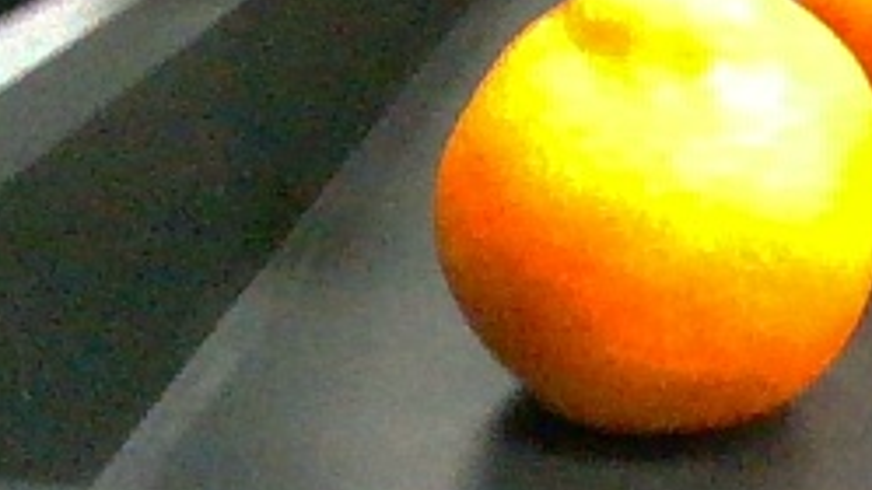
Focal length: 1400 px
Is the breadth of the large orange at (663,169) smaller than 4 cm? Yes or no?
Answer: No
